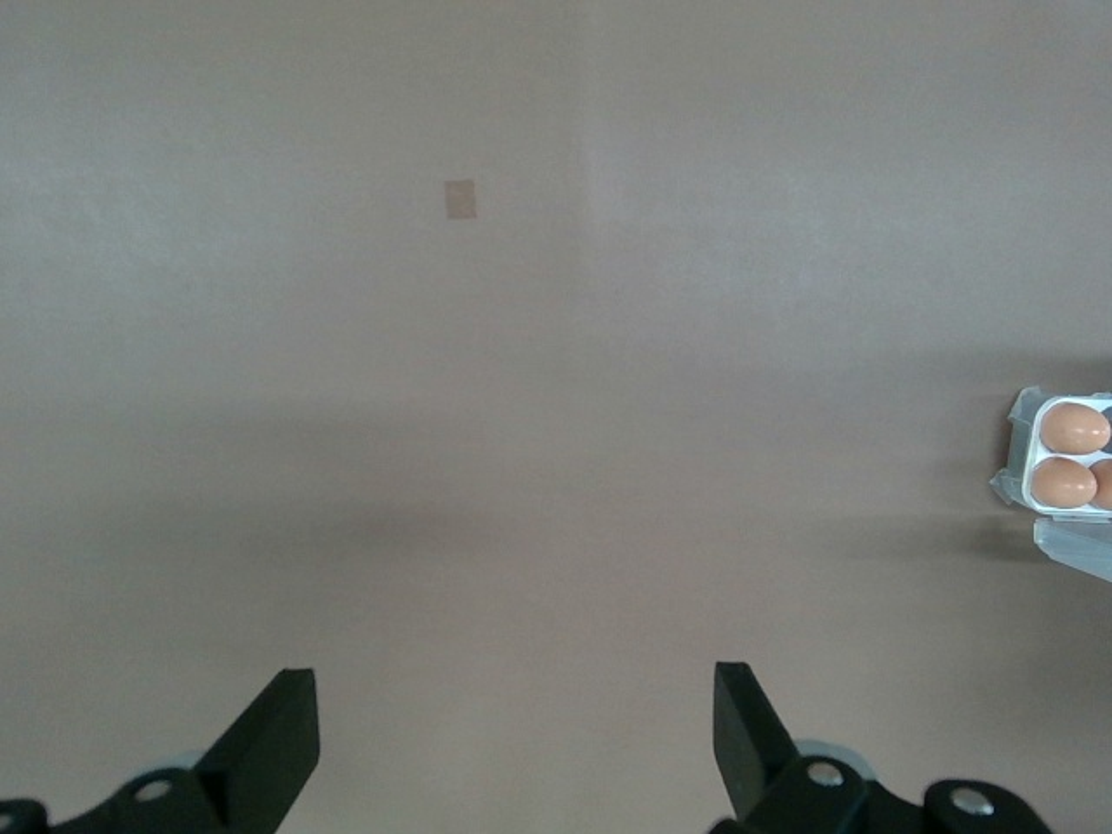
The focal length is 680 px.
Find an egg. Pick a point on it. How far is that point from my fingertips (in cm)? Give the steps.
Where the fingertips would meet: at (519, 679), depth ≈ 16.4 cm
Egg: at (1074, 430), depth ≈ 53.2 cm
Ahead = object depth - fingertip depth = 53.2 - 16.4 = 36.8 cm
Right of the fingertips ≈ 42.0 cm
Down from the fingertips ≈ -5.8 cm
Straight-line distance = sqrt(ahead^2 + right^2 + down^2) = sqrt(36.8^2 + 42.0^2 + (-5.8)^2) = 56.1 cm
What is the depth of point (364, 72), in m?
0.526
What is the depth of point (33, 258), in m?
0.544
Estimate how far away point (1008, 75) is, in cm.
53.3
